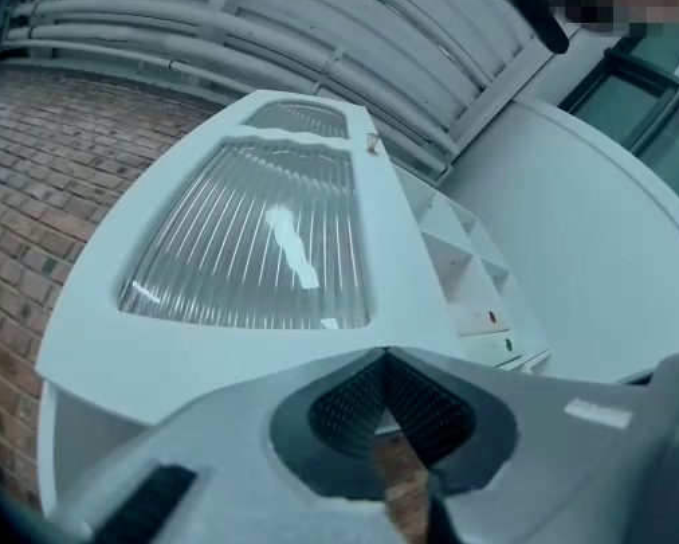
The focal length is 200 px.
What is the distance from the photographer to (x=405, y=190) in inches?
26.30

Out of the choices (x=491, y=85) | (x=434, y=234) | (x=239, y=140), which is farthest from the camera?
(x=491, y=85)

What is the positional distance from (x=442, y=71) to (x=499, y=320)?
1647 mm

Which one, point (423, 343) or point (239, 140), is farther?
point (239, 140)

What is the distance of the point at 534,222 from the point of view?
74.4 centimetres

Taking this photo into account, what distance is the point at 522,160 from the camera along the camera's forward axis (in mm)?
803

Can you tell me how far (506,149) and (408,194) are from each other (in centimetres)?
100.2

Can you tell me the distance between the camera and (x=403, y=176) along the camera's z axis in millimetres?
630

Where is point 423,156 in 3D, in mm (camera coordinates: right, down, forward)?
(525, -750, 1104)

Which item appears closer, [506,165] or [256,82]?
[256,82]

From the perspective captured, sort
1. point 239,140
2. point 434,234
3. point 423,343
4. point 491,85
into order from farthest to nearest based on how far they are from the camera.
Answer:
point 491,85 > point 434,234 > point 239,140 > point 423,343

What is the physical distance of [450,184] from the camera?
133.7 centimetres

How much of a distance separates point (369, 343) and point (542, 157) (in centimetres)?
142.9

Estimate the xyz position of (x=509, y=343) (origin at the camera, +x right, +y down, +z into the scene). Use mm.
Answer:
(326, 152, 307)

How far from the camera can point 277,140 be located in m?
0.220

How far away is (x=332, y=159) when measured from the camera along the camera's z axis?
9.22 inches

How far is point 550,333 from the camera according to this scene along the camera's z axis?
61.4cm

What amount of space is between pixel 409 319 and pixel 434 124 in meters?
1.770

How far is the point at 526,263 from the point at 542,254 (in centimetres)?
9.8

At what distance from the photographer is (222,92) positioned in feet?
2.686

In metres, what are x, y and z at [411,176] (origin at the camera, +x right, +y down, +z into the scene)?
(0.245, -0.336, 0.630)

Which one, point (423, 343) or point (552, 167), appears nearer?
point (423, 343)

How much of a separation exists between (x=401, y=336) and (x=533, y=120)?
1639 mm
